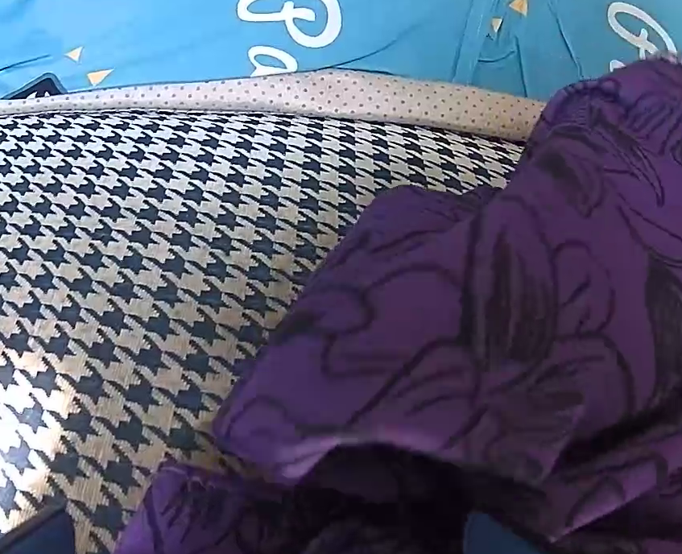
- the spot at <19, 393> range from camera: 260 mm
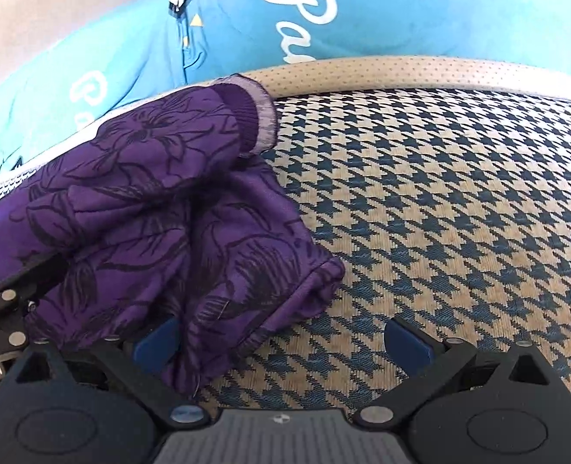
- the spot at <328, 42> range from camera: 329 mm
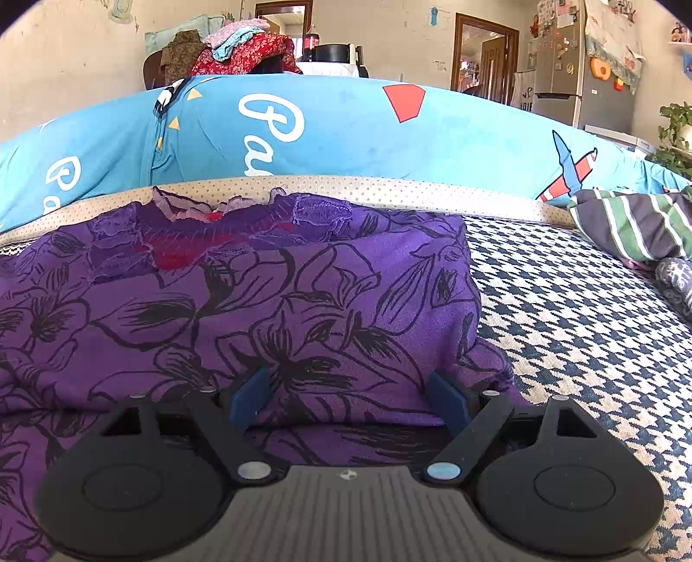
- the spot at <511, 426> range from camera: 75 mm
